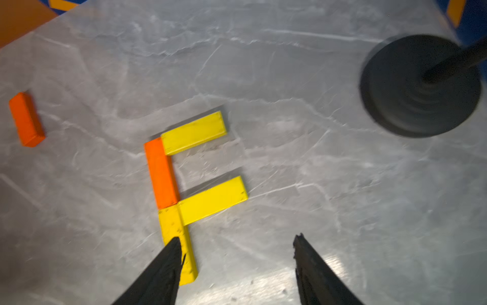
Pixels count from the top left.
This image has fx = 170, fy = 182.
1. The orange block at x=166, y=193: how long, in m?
Approximately 0.089 meters
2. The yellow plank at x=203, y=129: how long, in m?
Approximately 0.090 meters
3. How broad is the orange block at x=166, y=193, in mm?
Approximately 32 millimeters
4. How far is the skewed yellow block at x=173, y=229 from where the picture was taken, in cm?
Approximately 22.3 centimeters
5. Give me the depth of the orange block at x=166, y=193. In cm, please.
Approximately 23.1 centimeters
